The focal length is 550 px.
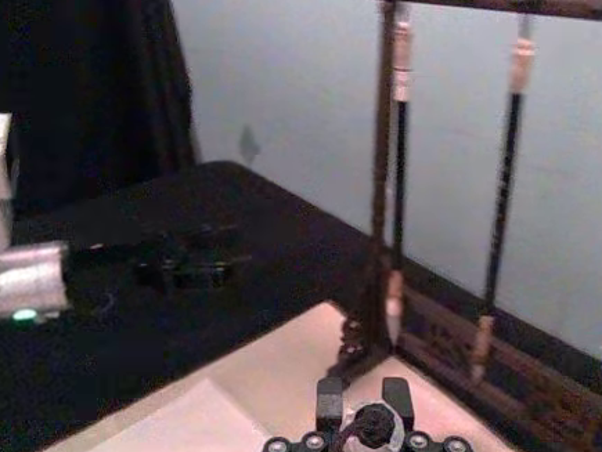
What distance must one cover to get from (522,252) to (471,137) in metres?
0.127

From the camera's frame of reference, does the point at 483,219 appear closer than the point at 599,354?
No

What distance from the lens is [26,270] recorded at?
1.396ft

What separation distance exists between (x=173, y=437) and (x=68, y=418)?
104 millimetres

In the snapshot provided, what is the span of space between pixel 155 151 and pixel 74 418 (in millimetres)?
642

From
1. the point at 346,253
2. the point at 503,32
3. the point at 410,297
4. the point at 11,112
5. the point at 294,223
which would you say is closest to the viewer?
the point at 410,297

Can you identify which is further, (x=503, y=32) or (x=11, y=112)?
(x=11, y=112)

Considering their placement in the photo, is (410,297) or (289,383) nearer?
(410,297)

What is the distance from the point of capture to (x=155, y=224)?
795 mm

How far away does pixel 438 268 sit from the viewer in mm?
640

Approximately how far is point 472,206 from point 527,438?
23.7cm

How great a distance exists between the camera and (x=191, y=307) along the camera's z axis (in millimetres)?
619

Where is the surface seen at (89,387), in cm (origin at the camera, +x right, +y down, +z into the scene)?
(-19.8, 15.2, 52.4)

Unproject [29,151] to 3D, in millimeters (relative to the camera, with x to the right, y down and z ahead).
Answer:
(-443, -123, 918)

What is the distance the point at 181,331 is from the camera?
0.585 meters

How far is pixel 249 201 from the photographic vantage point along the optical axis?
32.88 inches

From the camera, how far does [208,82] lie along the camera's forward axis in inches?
37.68

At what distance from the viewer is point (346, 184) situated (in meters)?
0.735

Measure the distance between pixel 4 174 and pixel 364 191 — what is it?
45.1 centimetres

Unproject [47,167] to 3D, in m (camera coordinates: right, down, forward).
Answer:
(-0.426, -0.098, 0.946)

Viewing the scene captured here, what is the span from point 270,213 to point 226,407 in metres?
0.361

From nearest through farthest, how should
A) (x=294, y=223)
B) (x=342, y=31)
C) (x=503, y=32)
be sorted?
(x=503, y=32)
(x=342, y=31)
(x=294, y=223)

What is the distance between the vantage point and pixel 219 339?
56.9cm
